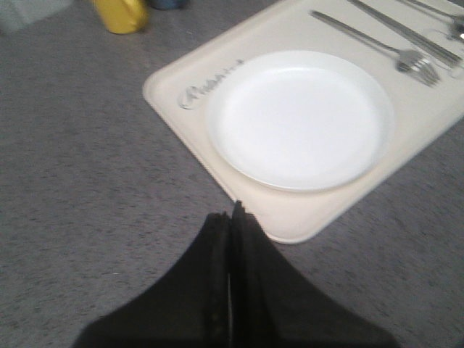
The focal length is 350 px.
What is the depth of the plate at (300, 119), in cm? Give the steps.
Actual span ≈ 18.7 cm
Edge pixels: (206, 121), (394, 121)
Apparent span = 394 − 206 = 188 px
Distance from the camera = focal length × actual span / apparent span = 350 × 18.7 / 188 = 34.8 cm
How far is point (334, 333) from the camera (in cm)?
5.7
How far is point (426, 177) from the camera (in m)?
0.325
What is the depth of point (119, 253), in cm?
31.9
